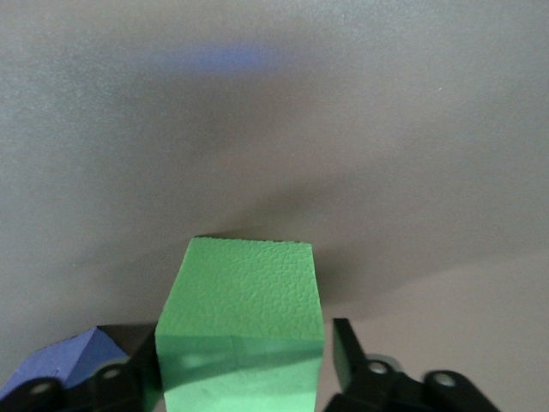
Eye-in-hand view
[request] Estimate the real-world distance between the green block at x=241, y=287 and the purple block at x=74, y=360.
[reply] roughly 11.5 cm
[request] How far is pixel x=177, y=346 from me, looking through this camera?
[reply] roughly 11.5 cm
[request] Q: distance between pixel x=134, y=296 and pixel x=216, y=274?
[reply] roughly 7.2 cm
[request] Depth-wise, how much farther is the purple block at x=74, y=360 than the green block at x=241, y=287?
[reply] roughly 4.2 cm
